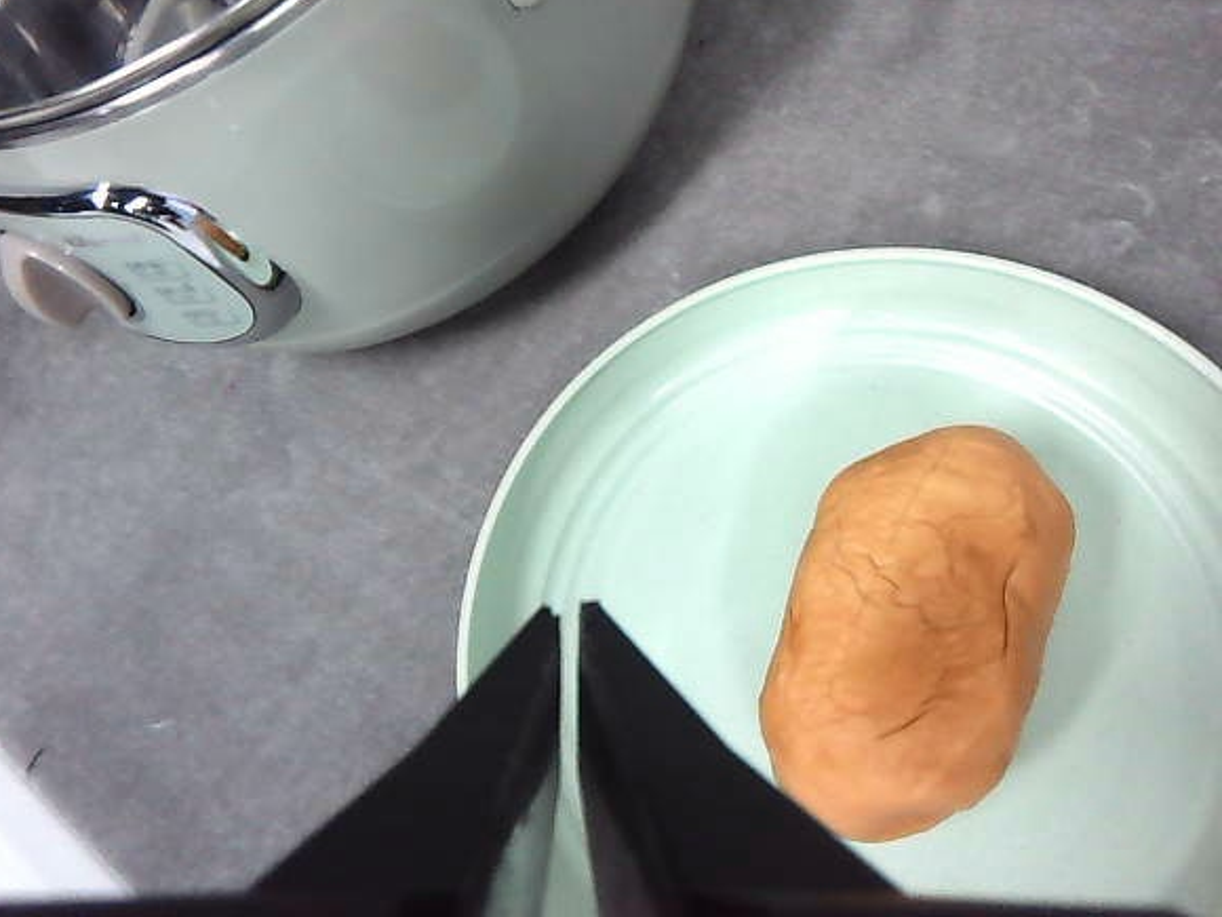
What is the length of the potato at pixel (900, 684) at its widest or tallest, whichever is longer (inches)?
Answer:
3.4 in.
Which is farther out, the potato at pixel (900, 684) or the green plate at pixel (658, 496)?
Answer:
The green plate.
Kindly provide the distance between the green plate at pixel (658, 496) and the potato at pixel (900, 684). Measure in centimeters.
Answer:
10.0 cm.
